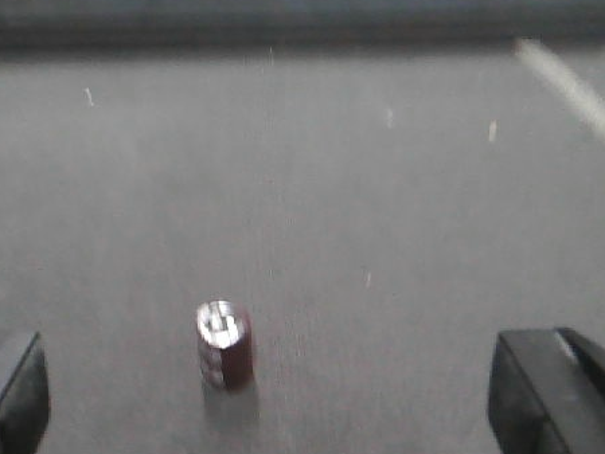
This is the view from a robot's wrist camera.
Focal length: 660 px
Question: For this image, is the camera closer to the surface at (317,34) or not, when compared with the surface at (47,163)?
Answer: No

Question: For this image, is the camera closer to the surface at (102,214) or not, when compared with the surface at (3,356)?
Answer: No

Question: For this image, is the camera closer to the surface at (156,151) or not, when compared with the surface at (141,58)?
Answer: Yes

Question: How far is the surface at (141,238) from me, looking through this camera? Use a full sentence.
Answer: Relative to the camera, the surface at (141,238) sits at a depth of 48.3 centimeters.

